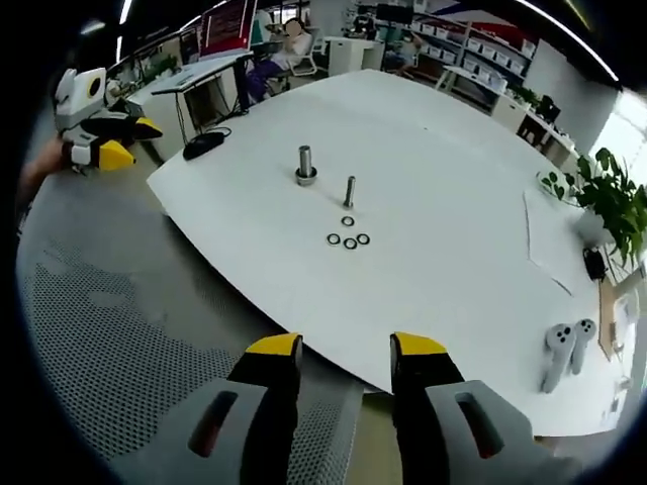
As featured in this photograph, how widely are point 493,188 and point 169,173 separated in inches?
30.15

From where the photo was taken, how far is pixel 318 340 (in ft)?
0.734

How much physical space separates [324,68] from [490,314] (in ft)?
14.345

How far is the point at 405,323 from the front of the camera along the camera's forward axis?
9.39 inches

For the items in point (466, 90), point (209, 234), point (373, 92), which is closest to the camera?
point (209, 234)

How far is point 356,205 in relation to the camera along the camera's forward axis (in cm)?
33.0

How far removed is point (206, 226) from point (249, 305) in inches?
5.91

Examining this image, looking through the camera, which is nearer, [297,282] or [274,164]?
[297,282]

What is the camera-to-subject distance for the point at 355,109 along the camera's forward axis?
0.529 meters

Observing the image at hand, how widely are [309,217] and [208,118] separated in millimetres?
2477

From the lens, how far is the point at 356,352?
219 mm

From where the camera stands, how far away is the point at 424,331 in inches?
9.18

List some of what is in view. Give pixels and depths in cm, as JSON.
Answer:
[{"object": "white counter", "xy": [455, 232], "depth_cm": 31.7}]

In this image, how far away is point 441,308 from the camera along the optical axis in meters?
0.249

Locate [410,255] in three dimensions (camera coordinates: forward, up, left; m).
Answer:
(0.289, -0.019, -0.102)

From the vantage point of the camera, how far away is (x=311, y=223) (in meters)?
0.307

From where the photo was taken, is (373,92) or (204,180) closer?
(204,180)

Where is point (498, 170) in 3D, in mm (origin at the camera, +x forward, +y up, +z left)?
(448, 200, -449)
